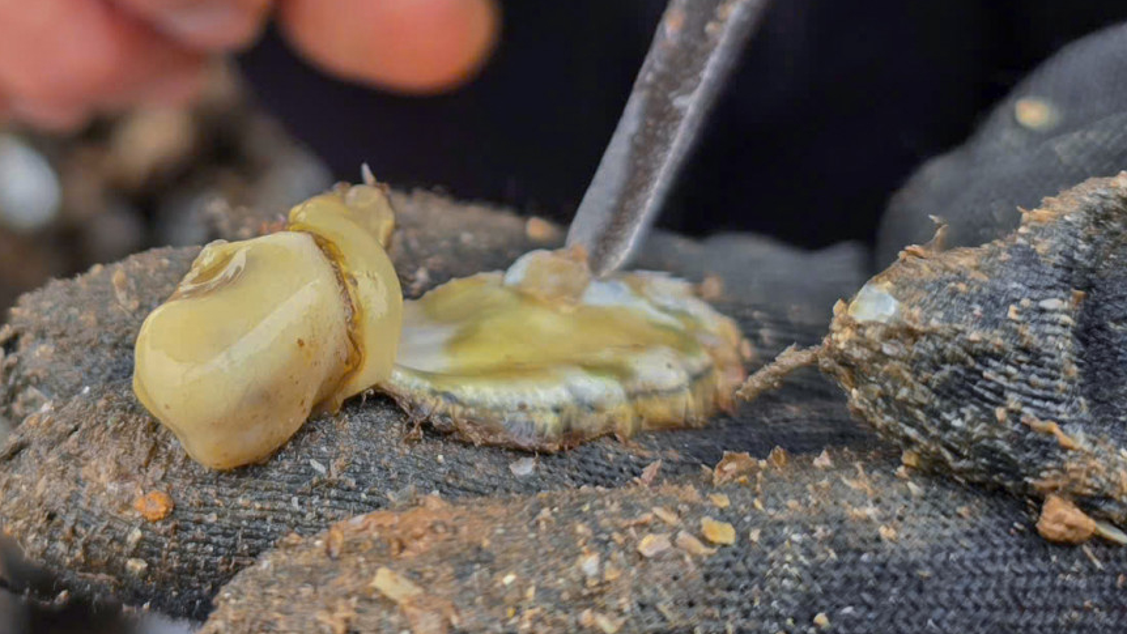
What depth would a depth sensor at the camera report for the oyster at column 422, row 352? Answer: 20.7 centimetres
What depth would a depth sensor at the camera report for the wet shell at column 564, row 357? Answer: 20.5 centimetres
The oyster at column 422, row 352, length end to end? Answer: 5.6 centimetres
Please tell me how long the wet shell at column 564, row 357 is. Answer: 3.3 centimetres
